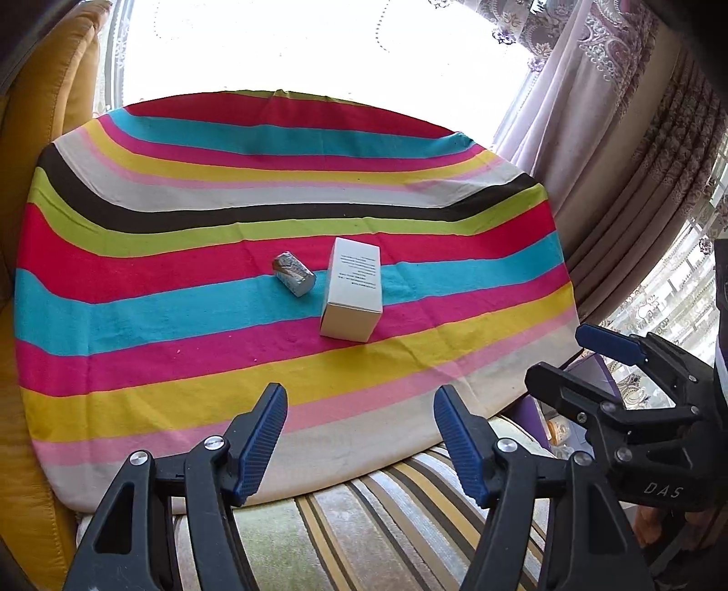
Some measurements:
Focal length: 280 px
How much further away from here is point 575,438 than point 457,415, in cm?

31.2 cm.

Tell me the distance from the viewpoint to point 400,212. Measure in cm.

47.9 cm.

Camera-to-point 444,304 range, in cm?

35.5 cm.

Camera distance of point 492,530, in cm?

4.4 cm.

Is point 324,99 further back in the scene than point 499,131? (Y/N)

N.

